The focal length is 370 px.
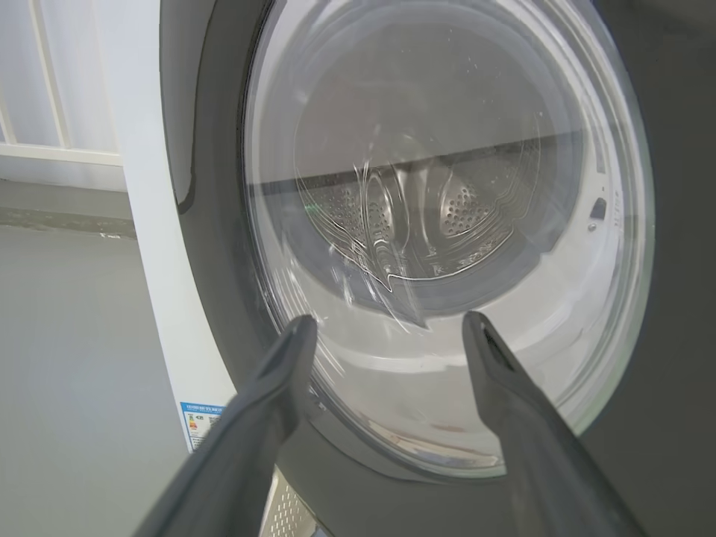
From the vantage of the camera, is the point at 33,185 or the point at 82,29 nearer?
the point at 82,29

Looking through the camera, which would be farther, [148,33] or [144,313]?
[144,313]

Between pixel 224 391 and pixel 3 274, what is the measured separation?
0.885 metres

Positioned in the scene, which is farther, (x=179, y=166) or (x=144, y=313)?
(x=144, y=313)

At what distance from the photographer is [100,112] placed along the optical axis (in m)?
1.117

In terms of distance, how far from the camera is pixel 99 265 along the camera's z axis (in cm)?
105.6

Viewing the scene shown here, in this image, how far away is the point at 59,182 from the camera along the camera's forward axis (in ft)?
4.370

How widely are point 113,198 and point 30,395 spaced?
0.818 meters

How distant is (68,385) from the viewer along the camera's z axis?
2.280 ft

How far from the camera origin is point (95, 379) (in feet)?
2.340

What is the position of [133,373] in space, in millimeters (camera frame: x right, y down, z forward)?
(-417, 197, 733)

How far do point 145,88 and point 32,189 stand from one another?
4.426ft

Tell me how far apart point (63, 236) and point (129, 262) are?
294 mm

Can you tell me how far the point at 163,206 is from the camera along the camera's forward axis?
1.244 ft

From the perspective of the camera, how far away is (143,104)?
1.098 feet

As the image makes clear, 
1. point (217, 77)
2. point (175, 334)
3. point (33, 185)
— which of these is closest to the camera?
point (217, 77)

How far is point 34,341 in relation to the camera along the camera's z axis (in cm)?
78.9

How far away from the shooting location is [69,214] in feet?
3.887

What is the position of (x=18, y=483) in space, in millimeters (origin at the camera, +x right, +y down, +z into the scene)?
(-469, 297, 535)

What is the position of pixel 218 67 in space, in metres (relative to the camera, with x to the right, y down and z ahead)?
(-0.107, -0.154, 0.288)

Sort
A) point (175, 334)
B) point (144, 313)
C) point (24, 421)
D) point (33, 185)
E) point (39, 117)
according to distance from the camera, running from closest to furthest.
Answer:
point (175, 334) < point (24, 421) < point (144, 313) < point (39, 117) < point (33, 185)

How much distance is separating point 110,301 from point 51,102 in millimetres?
658

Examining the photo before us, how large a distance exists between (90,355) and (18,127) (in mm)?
862
